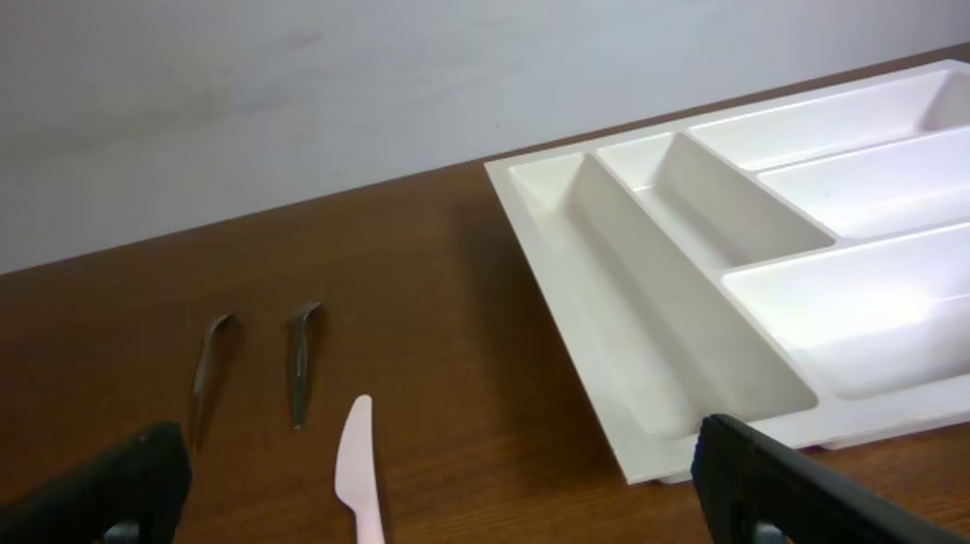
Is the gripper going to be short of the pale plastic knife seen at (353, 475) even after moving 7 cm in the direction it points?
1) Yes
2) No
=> 1
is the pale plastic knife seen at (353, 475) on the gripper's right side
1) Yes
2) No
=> 2
